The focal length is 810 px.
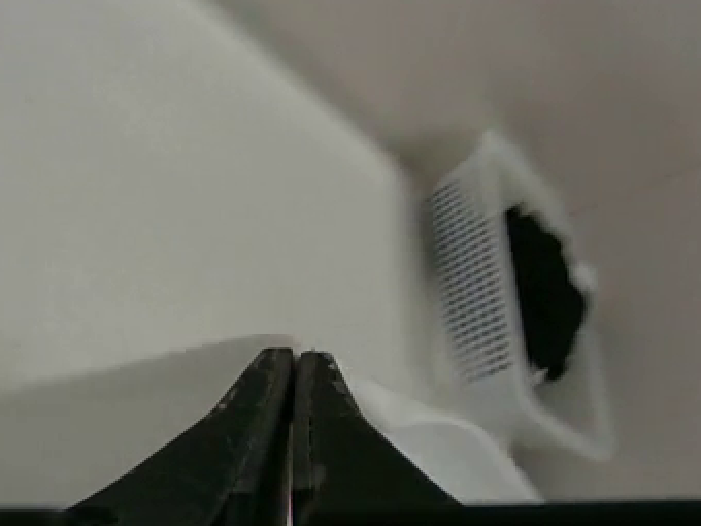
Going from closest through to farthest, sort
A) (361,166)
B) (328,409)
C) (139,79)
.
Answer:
(328,409), (139,79), (361,166)

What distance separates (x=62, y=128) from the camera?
1.685 ft

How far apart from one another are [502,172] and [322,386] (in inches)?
33.47

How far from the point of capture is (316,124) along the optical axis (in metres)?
0.79

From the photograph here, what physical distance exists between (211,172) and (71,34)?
145 mm

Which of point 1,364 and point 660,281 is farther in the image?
point 660,281

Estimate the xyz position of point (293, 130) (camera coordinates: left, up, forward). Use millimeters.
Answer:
(53, 122, 751)

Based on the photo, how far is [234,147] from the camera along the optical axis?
666 mm

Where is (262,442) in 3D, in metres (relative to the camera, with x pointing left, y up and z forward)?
(0.011, -0.022, 0.099)

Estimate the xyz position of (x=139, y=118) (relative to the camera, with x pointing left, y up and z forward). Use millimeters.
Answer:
(154, 104, 579)

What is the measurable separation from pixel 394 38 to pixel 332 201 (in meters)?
0.18

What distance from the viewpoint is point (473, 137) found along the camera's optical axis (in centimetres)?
94.4

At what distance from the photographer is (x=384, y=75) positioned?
2.836 ft

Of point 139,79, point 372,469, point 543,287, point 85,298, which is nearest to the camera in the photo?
point 372,469

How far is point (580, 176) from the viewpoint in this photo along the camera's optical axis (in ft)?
3.38

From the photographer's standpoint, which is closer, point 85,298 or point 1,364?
point 1,364

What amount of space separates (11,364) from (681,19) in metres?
0.69

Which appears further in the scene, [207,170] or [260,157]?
[260,157]

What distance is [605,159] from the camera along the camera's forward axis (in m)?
1.00

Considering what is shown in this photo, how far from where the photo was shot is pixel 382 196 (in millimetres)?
861

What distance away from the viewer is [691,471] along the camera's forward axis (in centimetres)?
87.5

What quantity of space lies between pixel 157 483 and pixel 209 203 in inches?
21.37

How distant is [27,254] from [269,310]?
8.54 inches
